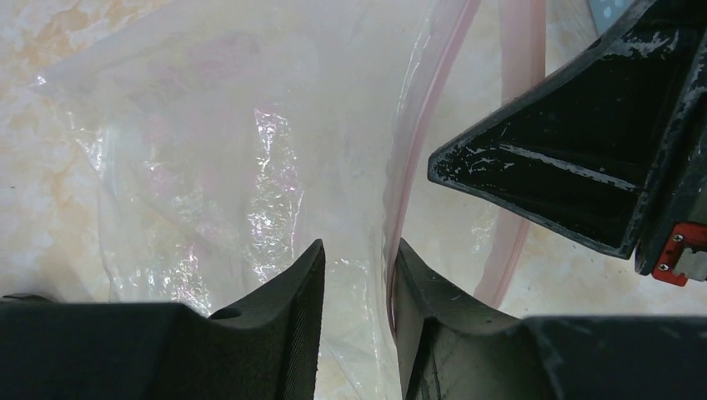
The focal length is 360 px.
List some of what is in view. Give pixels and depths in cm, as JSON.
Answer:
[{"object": "zip-top bag", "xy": [233, 150], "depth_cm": 33.5}]

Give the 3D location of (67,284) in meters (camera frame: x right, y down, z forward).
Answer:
(-0.276, 0.080, 0.337)

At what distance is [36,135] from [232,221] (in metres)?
0.217

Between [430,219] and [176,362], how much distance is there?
0.295 m

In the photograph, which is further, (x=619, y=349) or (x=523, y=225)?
(x=523, y=225)

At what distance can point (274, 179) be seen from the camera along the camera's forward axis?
331 mm

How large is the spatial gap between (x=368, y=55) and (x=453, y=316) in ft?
0.999

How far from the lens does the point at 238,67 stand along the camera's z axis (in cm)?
34.0

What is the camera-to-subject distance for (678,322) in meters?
0.033

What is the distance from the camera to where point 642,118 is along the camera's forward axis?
0.105 metres

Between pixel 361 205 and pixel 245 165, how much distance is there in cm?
11.4

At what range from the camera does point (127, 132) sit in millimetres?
343

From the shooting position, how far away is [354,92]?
1.087ft

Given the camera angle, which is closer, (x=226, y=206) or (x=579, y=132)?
(x=579, y=132)

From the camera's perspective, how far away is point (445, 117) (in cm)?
32.5

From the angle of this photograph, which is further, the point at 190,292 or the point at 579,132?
the point at 190,292

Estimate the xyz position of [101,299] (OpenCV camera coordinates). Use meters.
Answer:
(-0.242, 0.093, 0.334)

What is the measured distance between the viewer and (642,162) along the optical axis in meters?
0.107
